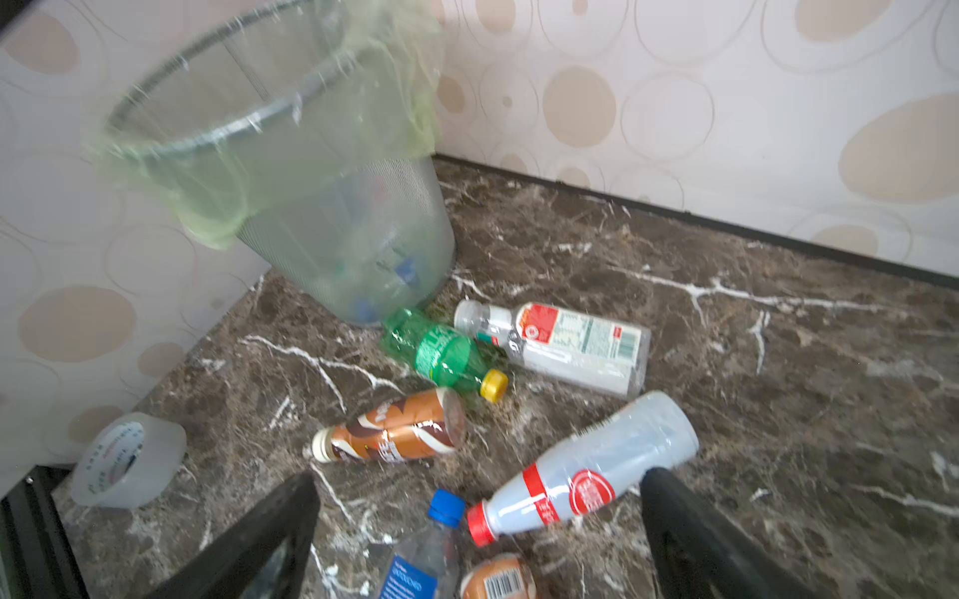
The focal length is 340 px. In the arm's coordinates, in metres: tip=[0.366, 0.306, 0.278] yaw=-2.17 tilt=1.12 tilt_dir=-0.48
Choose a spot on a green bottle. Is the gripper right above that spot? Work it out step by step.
Green bottle: pixel (424, 344)
Spot straight below the gripper: (543, 542)
Error right in the picture ≈ -0.105 m
Error up in the picture ≈ 0.161 m
Picture right, in the arm's axes = (cos(yaw), sin(yaw)) = (cos(-2.17), sin(-2.17)) = (-0.564, -0.826)
Picture up, in the arm's axes = (-sin(yaw), cos(yaw)) = (0.826, -0.564)
Move = error right × picture right + error up × picture up = -0.105 × (-0.564, -0.826) + 0.161 × (0.826, -0.564) = (0.192, -0.004) m
Goal = tip + move = (0.366, 0.306) + (0.192, -0.004) = (0.558, 0.302) m
Distance to move = √(0.192² + (-0.004)²) = 0.192 m
Lined up (within 0.02 m)? 0.192 ≥ 0.02, so no
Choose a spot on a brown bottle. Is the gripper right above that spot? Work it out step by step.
Brown bottle: pixel (414, 427)
Spot straight below the gripper: (543, 542)
Error right in the picture ≈ -0.107 m
Error up in the picture ≈ 0.080 m
Picture right, in the arm's axes = (cos(yaw), sin(yaw)) = (cos(-2.17), sin(-2.17)) = (-0.564, -0.826)
Picture up, in the arm's axes = (-sin(yaw), cos(yaw)) = (0.826, -0.564)
Move = error right × picture right + error up × picture up = -0.107 × (-0.564, -0.826) + 0.080 × (0.826, -0.564) = (0.126, 0.043) m
Goal = tip + move = (0.366, 0.306) + (0.126, 0.043) = (0.492, 0.349) m
Distance to move = √(0.126² + 0.043²) = 0.133 m
Lined up (within 0.02 m)? 0.133 ≥ 0.02, so no
